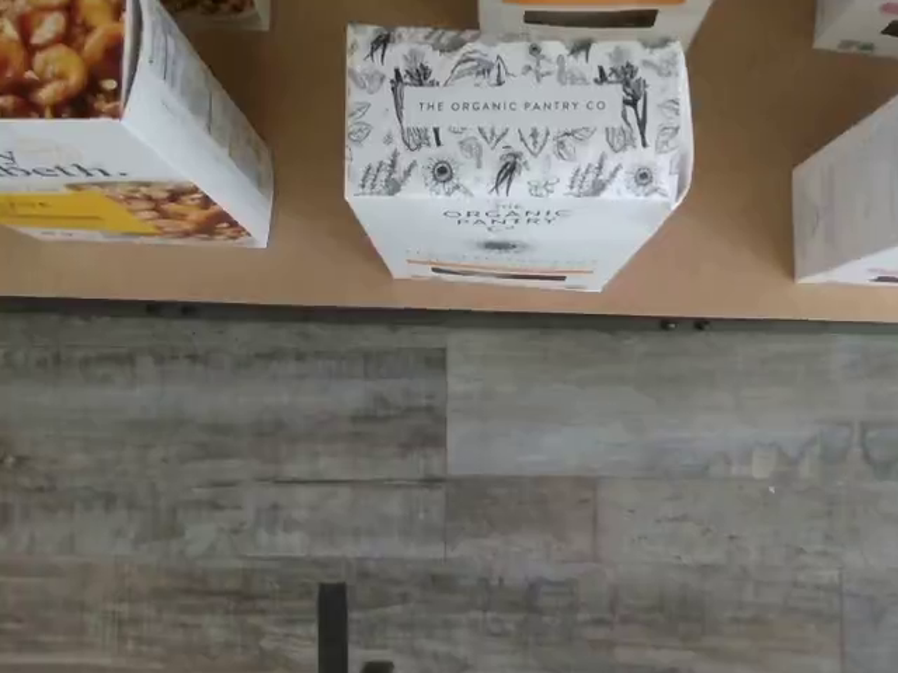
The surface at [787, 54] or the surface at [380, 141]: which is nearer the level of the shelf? It's the surface at [787, 54].
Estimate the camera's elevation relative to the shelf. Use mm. The camera is at 478 millimetres.
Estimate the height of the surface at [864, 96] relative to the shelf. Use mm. It's 0 millimetres up.
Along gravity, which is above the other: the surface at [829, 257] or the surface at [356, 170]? The surface at [356, 170] is higher.
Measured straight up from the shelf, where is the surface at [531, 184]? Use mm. It's 185 millimetres up.
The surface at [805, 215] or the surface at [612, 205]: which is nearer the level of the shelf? It's the surface at [805, 215].
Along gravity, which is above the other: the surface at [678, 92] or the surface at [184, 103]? It's the surface at [678, 92].
